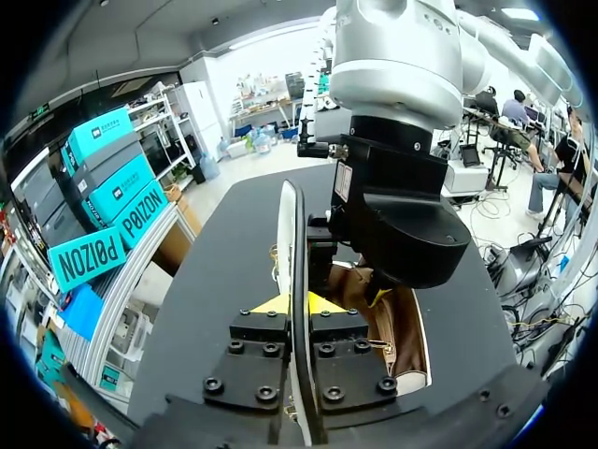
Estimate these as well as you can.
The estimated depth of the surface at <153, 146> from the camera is 262.0 centimetres.
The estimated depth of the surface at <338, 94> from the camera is 11.4 centimetres.
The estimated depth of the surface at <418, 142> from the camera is 10.5 centimetres.
